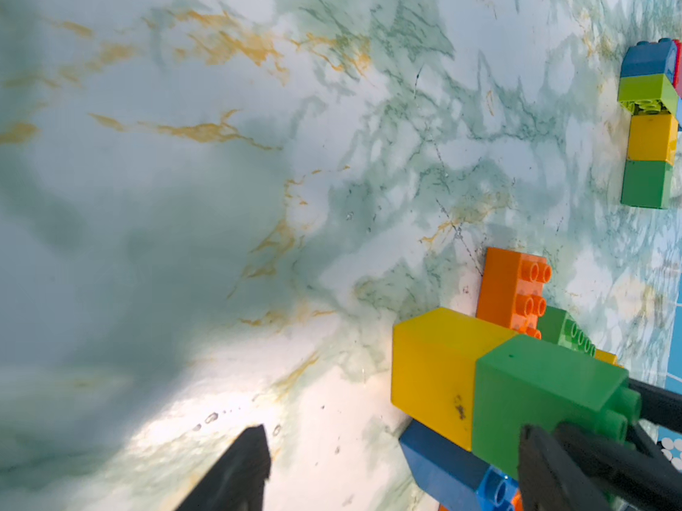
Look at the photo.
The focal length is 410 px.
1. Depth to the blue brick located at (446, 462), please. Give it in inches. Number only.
6.5
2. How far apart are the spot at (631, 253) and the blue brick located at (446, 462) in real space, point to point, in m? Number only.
0.350
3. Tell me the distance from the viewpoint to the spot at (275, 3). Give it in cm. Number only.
11.2
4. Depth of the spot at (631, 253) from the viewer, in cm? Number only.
39.1
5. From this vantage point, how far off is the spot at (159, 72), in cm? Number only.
9.8
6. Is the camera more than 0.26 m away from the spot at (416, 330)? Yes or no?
no
